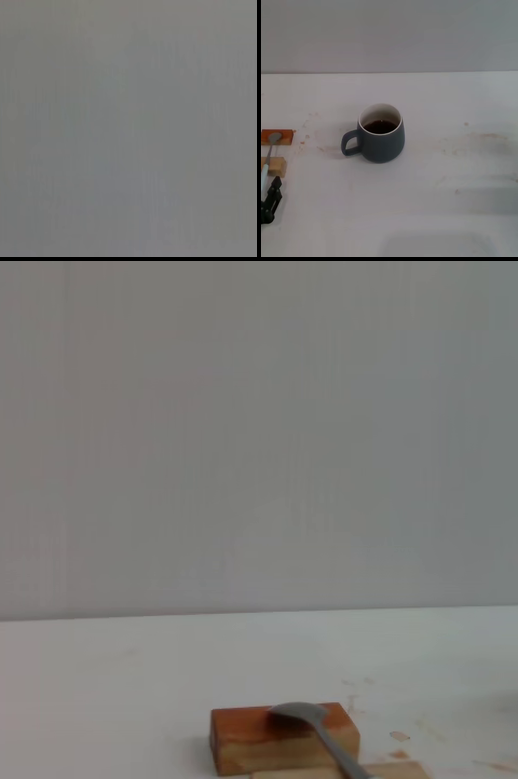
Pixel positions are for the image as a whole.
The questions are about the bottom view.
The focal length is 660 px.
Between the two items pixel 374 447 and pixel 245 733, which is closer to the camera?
pixel 245 733

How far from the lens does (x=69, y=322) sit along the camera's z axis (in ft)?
1.42

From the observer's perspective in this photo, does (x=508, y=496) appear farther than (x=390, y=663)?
Yes

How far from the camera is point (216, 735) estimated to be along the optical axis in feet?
0.94

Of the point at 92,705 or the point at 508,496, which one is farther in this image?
the point at 508,496

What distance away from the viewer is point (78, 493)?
1.508 ft

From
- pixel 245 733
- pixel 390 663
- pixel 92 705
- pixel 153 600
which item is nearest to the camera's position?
pixel 245 733

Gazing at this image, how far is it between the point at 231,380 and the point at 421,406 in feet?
0.48

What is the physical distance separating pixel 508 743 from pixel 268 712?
120 mm

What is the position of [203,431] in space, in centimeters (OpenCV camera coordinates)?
(-3.9, -6.3, 46.8)

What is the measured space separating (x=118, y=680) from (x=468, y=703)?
19.6 centimetres

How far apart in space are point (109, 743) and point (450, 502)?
330 millimetres

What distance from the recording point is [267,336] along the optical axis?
46.2 centimetres

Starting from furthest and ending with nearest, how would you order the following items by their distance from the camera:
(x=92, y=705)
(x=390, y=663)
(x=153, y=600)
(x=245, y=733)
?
1. (x=153, y=600)
2. (x=390, y=663)
3. (x=92, y=705)
4. (x=245, y=733)

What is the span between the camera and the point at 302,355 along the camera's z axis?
18.53 inches

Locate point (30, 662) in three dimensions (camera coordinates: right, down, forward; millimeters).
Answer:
(-136, 85, 399)

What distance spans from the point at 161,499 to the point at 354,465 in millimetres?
147

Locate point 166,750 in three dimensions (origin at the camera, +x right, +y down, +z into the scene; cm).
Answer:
(-4.2, 10.6, 30.5)

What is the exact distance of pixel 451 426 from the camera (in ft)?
1.67

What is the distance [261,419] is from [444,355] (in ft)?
0.48

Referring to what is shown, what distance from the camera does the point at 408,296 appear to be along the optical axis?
1.565 ft

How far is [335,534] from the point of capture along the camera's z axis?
507mm

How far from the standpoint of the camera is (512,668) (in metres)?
0.41
